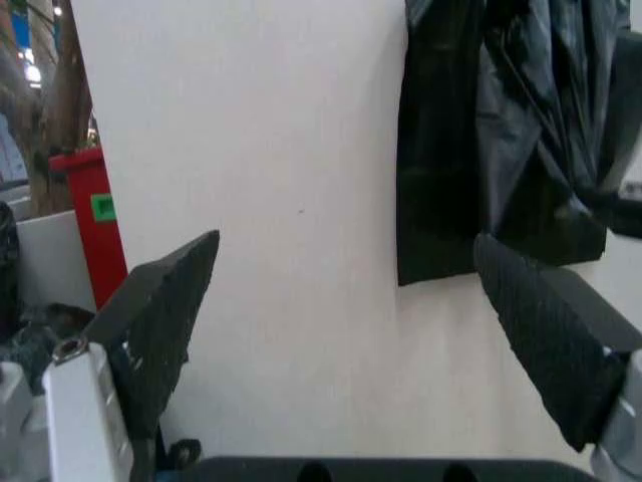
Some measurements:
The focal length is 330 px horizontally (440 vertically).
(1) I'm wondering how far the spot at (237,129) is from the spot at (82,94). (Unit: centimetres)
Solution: 57.4
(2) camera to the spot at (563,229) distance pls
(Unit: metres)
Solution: 0.451
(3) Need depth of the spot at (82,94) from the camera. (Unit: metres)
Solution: 0.770
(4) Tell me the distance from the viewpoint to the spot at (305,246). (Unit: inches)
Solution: 19.0
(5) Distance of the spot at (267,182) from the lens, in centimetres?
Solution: 46.0
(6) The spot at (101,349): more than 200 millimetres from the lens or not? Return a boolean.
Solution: False
